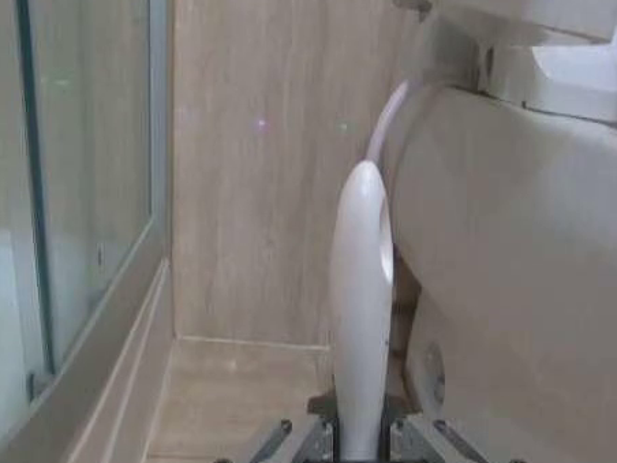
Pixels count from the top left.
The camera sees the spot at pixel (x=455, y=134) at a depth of 0.48 meters.
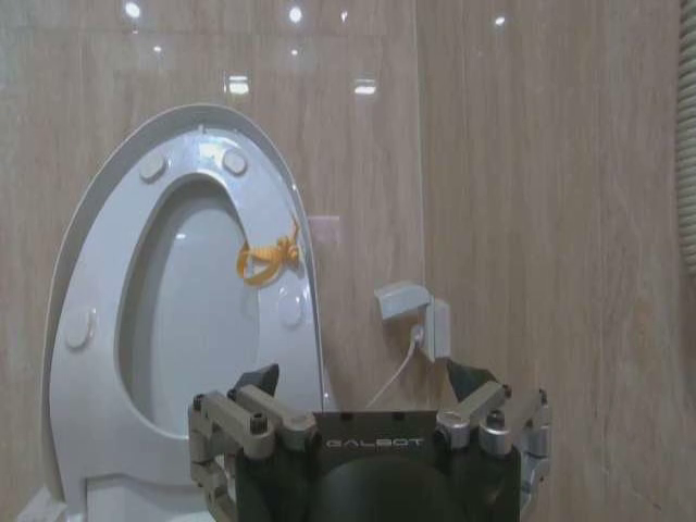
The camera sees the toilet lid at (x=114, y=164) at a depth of 0.58 meters.
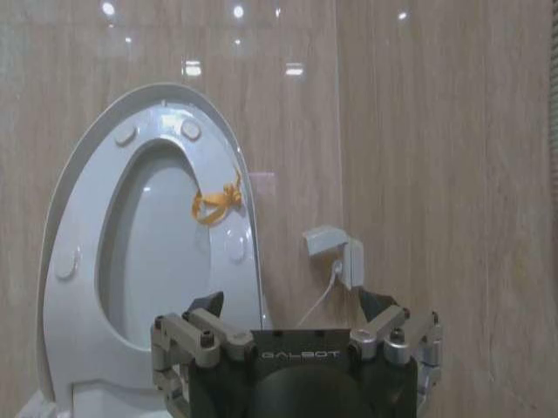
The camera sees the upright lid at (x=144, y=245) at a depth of 0.58 meters.
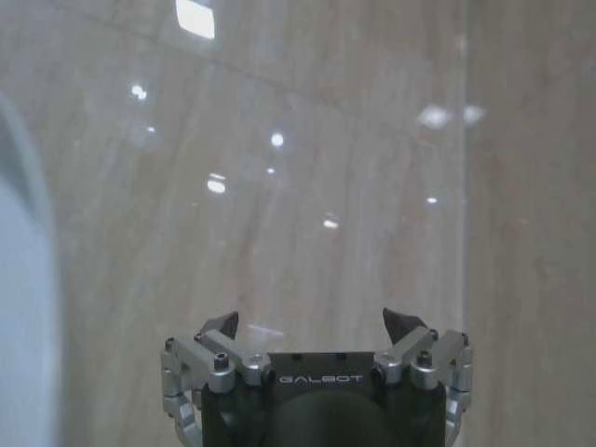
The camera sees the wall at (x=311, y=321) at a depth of 0.51 meters.
